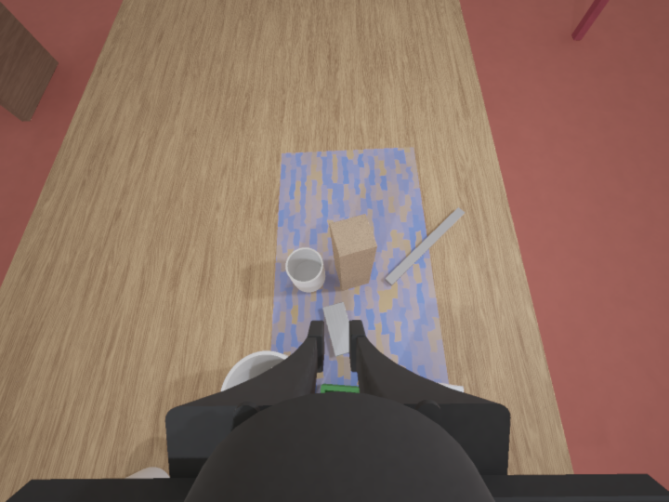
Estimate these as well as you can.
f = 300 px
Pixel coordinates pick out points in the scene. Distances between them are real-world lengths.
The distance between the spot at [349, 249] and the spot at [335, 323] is 0.188 metres.
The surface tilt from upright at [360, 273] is 0°.
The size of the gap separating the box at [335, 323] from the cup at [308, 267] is 0.036 metres.
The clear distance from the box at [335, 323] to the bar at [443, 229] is 0.089 metres.
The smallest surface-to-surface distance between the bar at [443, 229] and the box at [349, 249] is 0.031 metres.
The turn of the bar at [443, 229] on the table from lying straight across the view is 43°.
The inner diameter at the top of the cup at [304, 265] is 0.059 metres.
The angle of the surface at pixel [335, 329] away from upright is 90°.
